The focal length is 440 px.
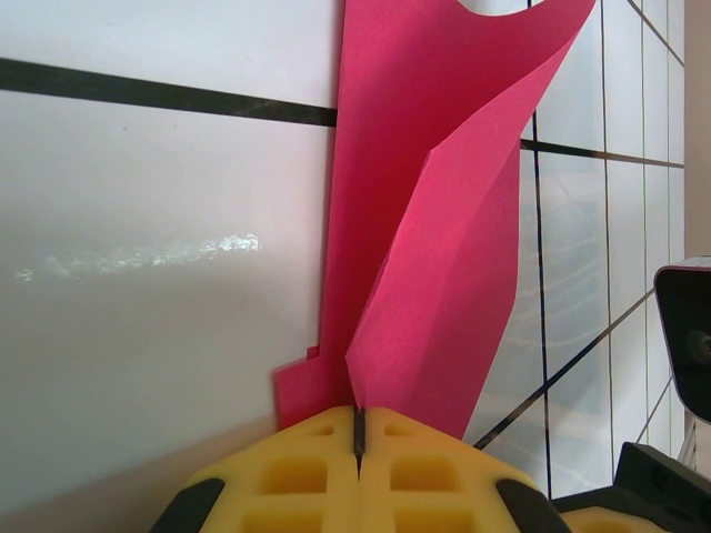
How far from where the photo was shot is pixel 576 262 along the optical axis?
21.1 cm

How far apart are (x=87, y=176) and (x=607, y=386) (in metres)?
0.281

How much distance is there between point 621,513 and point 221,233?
114 mm

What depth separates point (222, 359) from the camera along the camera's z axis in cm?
7.7

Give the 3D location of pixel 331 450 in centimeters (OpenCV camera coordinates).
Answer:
(-0.4, 3.0, 7.2)

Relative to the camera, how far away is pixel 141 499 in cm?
6.8

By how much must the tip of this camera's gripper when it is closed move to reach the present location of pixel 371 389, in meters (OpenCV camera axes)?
(0.003, -0.007, 0.007)

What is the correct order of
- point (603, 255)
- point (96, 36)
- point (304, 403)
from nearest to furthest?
point (96, 36)
point (304, 403)
point (603, 255)

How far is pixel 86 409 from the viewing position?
62 mm

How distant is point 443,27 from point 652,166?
302 mm

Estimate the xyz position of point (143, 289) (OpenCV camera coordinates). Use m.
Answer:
(-0.032, 0.003, 0.067)

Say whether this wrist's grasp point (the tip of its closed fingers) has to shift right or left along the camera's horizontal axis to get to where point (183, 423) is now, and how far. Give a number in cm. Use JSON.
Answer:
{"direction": "left", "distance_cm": 2.9}

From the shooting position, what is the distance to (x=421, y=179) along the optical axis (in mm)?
110

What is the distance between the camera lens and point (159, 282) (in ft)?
0.226

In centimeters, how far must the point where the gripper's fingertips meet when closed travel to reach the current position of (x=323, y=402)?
1.0

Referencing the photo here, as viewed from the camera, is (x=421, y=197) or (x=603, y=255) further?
(x=603, y=255)

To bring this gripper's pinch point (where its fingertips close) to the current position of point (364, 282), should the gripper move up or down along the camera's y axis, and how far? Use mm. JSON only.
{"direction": "up", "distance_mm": 31}

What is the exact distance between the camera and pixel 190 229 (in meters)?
0.073

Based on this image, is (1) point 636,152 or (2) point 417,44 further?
(1) point 636,152

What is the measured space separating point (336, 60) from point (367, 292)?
0.052 meters

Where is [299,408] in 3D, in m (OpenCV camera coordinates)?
(-0.011, 0.028, 0.090)

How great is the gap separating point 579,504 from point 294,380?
0.268 ft

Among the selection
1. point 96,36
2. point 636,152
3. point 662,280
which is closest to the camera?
point 96,36

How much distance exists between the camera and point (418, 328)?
0.369 ft

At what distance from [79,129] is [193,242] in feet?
0.074

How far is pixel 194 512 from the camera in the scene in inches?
2.25

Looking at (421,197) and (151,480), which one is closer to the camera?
(151,480)
